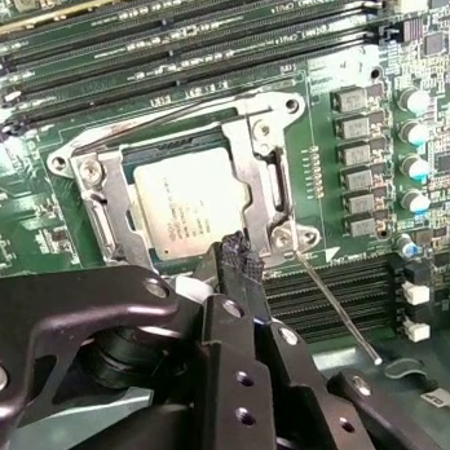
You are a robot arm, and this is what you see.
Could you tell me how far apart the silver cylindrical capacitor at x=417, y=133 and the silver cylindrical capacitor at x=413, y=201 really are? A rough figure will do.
3 cm
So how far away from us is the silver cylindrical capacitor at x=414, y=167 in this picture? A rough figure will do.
20 cm
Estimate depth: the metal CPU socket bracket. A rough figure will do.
19 cm
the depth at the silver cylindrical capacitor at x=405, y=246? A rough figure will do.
22 cm
